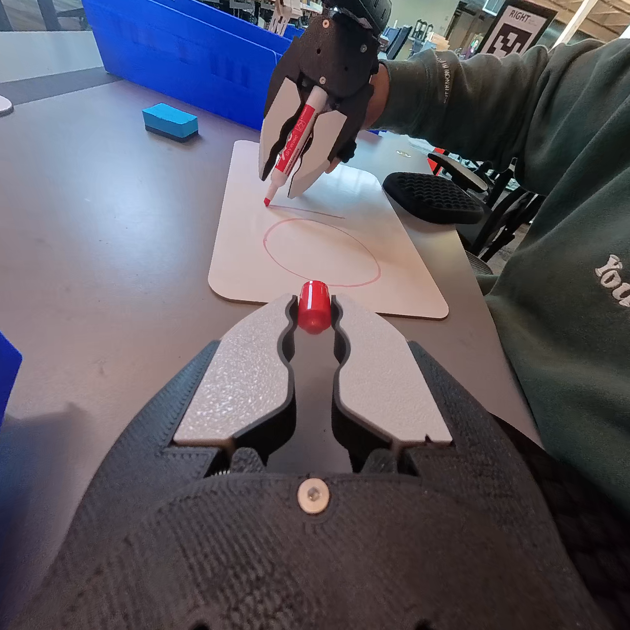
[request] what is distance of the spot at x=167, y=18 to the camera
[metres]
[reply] Its depth is about 0.356 metres.
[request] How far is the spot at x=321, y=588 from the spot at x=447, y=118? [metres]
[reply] Close to 0.443 metres.
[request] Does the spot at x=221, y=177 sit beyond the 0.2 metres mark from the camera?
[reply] Yes.
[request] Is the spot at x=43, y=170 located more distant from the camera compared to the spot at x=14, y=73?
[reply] No.
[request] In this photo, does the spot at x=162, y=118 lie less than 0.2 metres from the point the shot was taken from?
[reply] No.
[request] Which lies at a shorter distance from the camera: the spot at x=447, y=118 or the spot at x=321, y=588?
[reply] It's the spot at x=321, y=588.
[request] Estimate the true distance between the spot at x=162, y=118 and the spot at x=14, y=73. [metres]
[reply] I get 0.204 metres.
